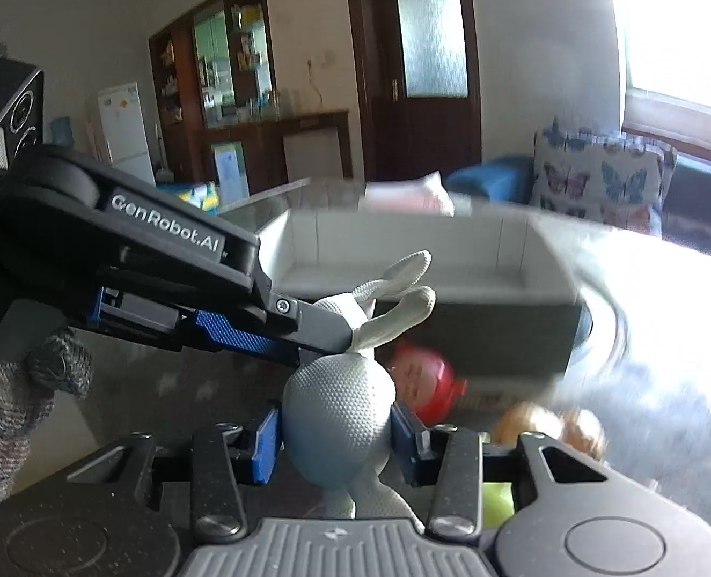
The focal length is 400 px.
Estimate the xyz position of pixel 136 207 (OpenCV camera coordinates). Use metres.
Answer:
(-0.066, -0.025, 0.106)

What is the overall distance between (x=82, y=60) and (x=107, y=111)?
0.878 m

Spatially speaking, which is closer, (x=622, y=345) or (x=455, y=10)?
(x=622, y=345)

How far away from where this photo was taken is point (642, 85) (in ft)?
5.784

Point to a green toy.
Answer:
[496, 496]

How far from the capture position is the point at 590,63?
1.470 metres

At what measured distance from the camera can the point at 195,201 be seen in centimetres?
54.2

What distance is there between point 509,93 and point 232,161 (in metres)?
2.738

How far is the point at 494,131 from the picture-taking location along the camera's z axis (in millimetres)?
1952

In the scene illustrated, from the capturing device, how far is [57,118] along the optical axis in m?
3.154

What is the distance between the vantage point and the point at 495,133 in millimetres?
1956

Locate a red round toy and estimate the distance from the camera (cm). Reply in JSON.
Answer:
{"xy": [425, 376], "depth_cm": 24.0}

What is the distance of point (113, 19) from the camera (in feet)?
10.349

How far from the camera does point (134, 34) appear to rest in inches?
134.18

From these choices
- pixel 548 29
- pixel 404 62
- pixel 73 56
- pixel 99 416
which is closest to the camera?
pixel 99 416

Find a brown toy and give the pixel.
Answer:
(550,423)

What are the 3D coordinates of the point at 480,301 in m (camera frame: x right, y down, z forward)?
(0.090, 0.008, 0.278)

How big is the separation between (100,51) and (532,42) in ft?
14.139

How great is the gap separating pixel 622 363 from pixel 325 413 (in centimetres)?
29.1

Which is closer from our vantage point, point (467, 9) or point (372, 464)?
point (372, 464)
